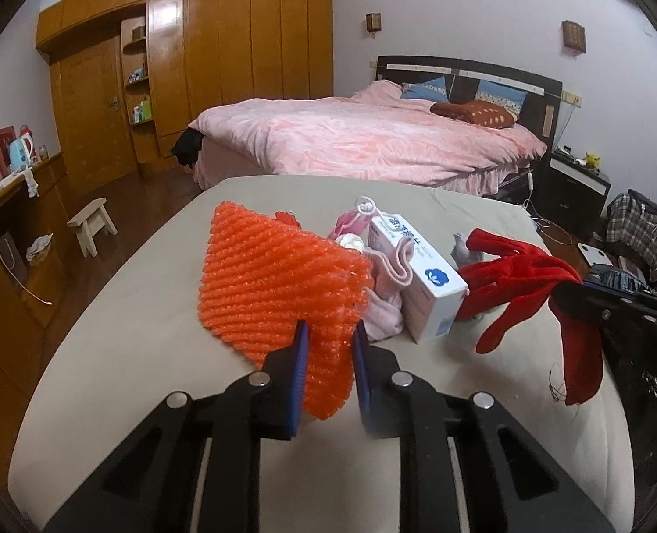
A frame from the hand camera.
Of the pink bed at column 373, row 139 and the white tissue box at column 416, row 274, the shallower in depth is the white tissue box.
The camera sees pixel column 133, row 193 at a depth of 202.5 centimeters.
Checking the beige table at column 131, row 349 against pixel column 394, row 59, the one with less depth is the beige table at column 131, row 349.
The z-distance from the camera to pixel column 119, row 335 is 19.8 centimeters.
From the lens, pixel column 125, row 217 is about 161.5 centimeters away.
